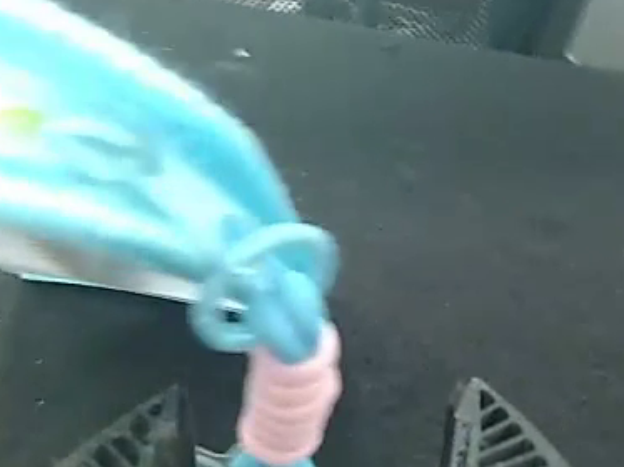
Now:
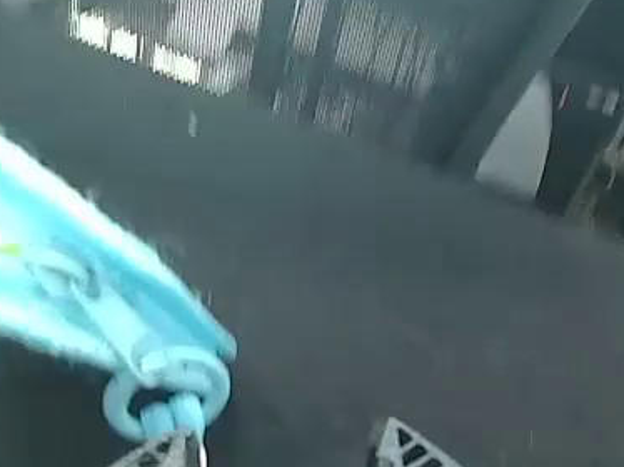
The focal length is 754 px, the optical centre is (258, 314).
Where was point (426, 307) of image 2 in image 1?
[537, 219]
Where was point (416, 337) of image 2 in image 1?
[531, 253]
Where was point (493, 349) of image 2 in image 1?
out of view
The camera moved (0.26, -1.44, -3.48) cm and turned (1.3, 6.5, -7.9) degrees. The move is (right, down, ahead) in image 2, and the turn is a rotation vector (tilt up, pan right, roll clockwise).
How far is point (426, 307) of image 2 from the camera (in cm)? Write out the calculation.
Match in image 1: (537, 219)
Lens distortion: small
Without the rotation = (537, 219) rotated by (-1.3, -6.5, 7.9) degrees = (452, 271)
Shift in y = 271 − 307 = -36 px
Pixels from centre = 271 − 314 = -43 px
Depth = (focal length × move down − pixels from centre × move ahead) / shift = (754 × (-1.44) − (-43) × (-3.48)) / (-36) = (-1085.76 − 149.64) / (-36) = -1235.4 / (-36) = 34.3 cm
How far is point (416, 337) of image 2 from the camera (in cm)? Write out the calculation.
Match in image 1: (531, 253)
Lens distortion: small
Without the rotation = (531, 253) rotated by (-1.3, -6.5, 7.9) degrees = (442, 303)
Shift in y = 303 − 337 = -34 px
Pixels from centre = 303 − 314 = -11 px
Depth = (focal length × move down − pixels from centre × move ahead) / shift = (754 × (-1.44) − (-11) × (-3.48)) / (-34) = (-1085.76 − 38.28) / (-34) = -1124.04 / (-34) = 33.1 cm
